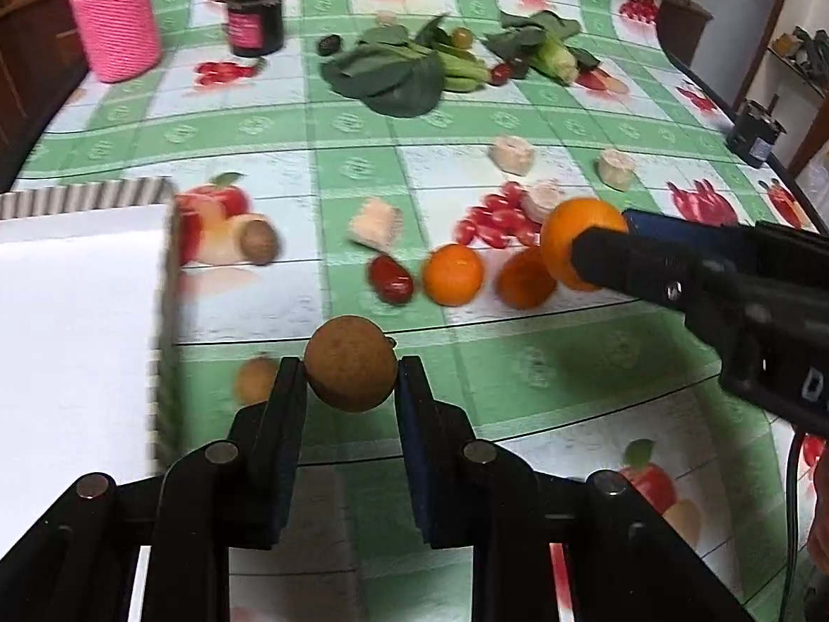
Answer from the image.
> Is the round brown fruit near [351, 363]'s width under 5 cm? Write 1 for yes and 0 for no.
1
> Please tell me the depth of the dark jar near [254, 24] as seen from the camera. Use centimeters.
35.5 cm
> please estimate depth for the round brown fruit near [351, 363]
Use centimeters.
11.0 cm
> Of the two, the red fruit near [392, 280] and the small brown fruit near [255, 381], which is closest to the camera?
The small brown fruit
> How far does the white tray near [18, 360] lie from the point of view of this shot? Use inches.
6.7 in
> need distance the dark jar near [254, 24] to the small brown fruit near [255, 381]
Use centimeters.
32.8 cm
